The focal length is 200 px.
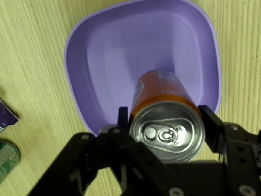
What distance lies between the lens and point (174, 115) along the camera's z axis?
14.5 centimetres

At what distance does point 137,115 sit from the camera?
147 millimetres

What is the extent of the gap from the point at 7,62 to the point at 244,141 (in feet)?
0.996

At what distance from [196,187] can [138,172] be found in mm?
25

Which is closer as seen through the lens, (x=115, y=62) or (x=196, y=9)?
(x=196, y=9)

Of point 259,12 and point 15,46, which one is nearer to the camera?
point 259,12

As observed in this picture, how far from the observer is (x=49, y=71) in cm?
28.2

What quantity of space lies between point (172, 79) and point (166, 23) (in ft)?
0.319

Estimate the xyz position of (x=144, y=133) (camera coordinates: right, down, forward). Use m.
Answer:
(0.011, 0.027, 0.149)

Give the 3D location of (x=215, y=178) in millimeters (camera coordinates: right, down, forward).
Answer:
(38, 35, 89)

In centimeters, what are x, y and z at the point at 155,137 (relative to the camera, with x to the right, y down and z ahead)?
(1.8, 3.0, 14.9)

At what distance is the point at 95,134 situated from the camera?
0.274m

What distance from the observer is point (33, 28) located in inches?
10.34

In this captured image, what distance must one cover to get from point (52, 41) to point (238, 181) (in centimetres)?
26.3

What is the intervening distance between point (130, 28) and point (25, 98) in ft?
0.618

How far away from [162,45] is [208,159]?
7.36 inches

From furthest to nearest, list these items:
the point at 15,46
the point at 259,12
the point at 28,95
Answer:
the point at 28,95 → the point at 15,46 → the point at 259,12

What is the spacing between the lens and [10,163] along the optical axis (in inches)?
12.29

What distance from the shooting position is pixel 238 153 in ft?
0.315

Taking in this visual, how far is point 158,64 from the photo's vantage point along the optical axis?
0.876 ft

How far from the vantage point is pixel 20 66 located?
28.3 centimetres

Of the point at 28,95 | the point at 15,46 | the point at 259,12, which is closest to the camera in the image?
the point at 259,12

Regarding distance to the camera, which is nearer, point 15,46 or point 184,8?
point 184,8
